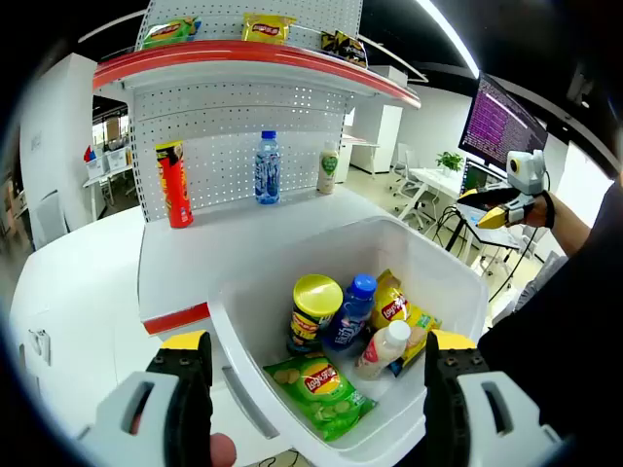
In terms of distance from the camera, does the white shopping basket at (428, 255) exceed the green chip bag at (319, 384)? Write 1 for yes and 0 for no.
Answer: 1
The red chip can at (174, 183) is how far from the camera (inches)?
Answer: 14.4 in.
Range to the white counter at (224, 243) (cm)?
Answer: 40.7 cm.
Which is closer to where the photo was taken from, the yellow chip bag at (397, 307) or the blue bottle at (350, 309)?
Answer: The blue bottle.
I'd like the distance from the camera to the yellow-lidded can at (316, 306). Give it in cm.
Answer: 26.1 cm.
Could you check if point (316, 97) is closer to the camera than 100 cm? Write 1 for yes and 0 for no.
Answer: 1
